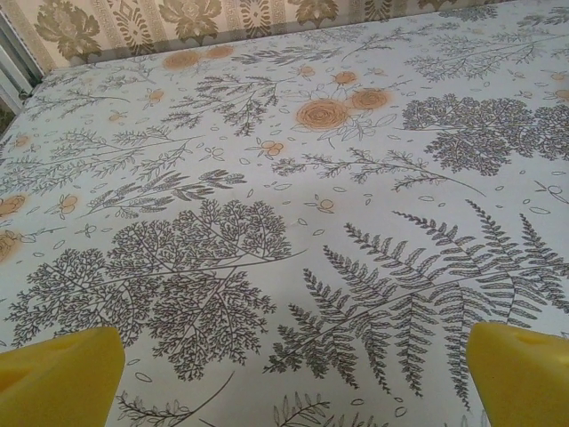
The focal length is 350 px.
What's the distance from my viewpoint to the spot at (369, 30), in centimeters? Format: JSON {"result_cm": 35.5}
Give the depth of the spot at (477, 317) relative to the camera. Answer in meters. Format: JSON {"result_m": 0.157}
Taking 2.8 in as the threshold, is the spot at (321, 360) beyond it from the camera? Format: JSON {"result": true}
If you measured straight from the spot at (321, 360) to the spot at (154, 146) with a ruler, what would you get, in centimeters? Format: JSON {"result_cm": 20.1}
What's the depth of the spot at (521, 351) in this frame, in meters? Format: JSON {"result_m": 0.072}
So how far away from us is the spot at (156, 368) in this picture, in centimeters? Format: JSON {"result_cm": 15.7}
